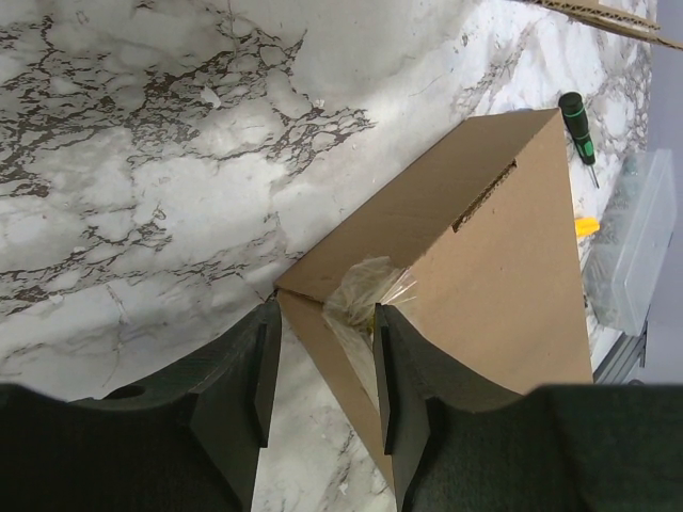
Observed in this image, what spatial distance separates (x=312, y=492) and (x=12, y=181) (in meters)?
0.203

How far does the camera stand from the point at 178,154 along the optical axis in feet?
0.517

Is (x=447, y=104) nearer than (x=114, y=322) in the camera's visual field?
No

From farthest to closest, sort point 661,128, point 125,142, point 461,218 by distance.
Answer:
point 661,128 → point 461,218 → point 125,142

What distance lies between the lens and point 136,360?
0.517 ft

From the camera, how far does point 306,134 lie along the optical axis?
0.643 ft

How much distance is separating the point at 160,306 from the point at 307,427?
10.7 centimetres

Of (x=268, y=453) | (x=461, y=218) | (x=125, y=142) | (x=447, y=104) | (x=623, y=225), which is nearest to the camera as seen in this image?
(x=125, y=142)

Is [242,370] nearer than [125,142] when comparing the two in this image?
Yes

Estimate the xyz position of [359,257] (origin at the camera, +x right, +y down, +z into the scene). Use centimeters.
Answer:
(0.6, -0.2, 18.2)

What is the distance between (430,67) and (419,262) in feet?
0.475

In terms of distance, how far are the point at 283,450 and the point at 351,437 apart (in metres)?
0.050

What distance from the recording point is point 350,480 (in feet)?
0.828

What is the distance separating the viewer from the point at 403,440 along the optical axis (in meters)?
0.079

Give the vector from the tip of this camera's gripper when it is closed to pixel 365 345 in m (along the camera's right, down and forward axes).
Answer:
(0.014, 0.012, 0.006)

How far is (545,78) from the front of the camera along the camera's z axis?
35.2 centimetres

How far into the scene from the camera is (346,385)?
204 mm

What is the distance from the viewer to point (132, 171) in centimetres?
14.8

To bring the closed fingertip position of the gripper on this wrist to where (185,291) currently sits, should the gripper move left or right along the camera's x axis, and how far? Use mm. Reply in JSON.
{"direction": "left", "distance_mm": 57}

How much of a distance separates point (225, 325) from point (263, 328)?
2.82 inches

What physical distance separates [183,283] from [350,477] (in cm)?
16.4

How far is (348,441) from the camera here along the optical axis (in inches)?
9.66

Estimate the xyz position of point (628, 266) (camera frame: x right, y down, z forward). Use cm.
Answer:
(31.5, 0.5, 46.1)

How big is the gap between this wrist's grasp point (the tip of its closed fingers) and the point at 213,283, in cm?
5.5

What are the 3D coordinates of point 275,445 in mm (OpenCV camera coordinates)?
(-35, 93, 209)

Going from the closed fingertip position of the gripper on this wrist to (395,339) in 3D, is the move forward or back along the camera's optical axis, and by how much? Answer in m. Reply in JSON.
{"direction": "back", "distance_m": 0.043}

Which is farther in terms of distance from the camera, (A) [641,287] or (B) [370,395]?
(A) [641,287]
